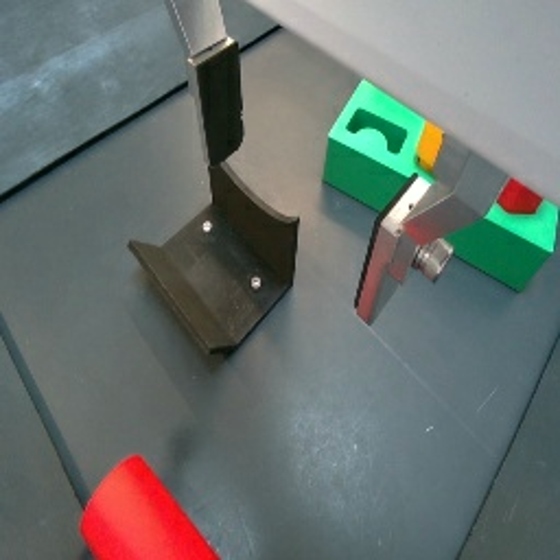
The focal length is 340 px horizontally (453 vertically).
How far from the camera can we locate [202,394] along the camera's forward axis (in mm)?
294

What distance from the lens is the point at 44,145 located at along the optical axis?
0.401m

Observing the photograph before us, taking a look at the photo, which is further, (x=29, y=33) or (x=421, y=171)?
(x=29, y=33)

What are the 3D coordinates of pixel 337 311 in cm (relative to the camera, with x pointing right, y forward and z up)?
(6.3, 33.3, -2.3)

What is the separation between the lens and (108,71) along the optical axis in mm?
434

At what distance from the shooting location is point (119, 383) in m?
0.297

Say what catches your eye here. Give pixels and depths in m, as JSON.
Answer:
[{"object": "fixture", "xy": [228, 265], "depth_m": 0.346}, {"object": "board", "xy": [364, 171], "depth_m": 0.372}]

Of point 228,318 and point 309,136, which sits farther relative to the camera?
point 309,136

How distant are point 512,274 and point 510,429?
120mm

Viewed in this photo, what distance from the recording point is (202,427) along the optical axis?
0.282 m

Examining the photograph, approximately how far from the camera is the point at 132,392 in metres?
0.294

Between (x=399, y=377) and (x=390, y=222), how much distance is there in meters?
0.221

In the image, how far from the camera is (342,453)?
27.5 cm

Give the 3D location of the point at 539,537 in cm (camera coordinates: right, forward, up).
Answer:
(17.3, 22.1, -12.6)

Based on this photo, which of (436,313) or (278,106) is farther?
(278,106)

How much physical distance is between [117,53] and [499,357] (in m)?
0.512

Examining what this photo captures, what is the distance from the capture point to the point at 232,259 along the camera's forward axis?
34.9 centimetres

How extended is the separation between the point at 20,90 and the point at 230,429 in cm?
37.8
